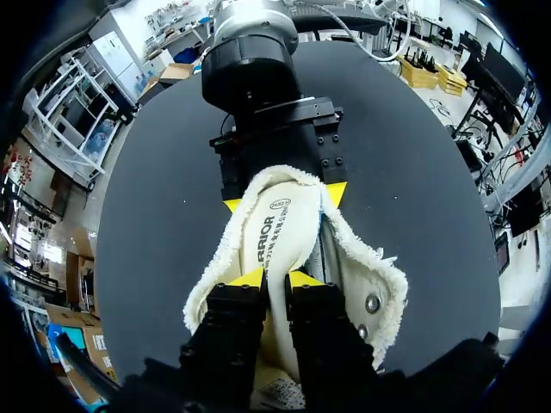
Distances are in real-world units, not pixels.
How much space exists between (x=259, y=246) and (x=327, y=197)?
0.059m

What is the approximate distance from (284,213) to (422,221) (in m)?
0.156

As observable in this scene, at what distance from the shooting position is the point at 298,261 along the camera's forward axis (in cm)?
10.0

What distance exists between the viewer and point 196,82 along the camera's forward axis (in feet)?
1.226

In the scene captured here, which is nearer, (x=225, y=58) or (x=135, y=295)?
(x=225, y=58)

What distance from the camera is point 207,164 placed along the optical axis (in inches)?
9.17

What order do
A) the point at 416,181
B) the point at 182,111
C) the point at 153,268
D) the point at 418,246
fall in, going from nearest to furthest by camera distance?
1. the point at 418,246
2. the point at 416,181
3. the point at 153,268
4. the point at 182,111

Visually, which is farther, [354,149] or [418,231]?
[354,149]

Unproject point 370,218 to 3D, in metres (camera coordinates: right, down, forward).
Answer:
(0.094, 0.017, 0.166)

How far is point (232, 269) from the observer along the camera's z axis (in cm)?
10.7

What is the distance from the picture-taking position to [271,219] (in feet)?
0.406

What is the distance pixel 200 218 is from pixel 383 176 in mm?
218

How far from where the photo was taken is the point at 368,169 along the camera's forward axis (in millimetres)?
186

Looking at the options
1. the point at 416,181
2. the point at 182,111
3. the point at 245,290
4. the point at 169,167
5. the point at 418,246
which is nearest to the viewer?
the point at 245,290

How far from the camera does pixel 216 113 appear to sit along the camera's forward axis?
0.280 m

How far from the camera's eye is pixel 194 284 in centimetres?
17.3

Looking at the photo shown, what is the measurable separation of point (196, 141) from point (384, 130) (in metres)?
0.280

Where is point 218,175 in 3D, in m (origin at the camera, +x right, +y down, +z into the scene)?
(-0.075, -0.034, 0.222)

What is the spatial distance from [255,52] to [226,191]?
132mm

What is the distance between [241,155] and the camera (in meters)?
0.189

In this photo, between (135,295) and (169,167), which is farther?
(169,167)

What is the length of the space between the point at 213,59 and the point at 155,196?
0.734ft

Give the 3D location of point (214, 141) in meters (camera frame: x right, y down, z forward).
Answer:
(-0.066, -0.064, 0.177)
